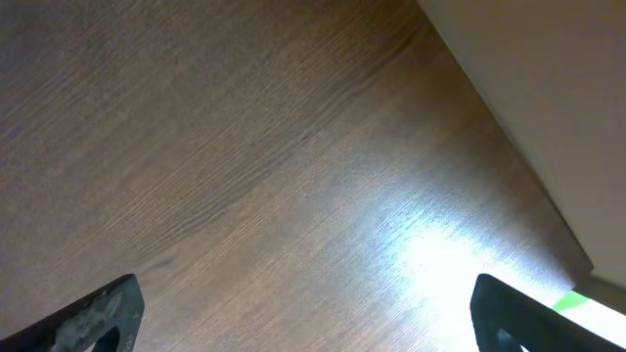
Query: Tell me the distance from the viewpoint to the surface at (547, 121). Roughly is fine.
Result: 307 millimetres
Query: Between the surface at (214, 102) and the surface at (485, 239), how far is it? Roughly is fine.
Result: 353 millimetres
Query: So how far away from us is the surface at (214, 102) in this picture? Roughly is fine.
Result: 317 millimetres
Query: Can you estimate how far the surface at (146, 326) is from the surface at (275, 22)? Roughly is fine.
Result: 344 millimetres
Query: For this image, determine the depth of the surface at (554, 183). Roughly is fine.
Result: 362 millimetres
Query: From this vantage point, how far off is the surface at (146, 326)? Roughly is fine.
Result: 335 millimetres
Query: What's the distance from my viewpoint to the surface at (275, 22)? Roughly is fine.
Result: 317 millimetres
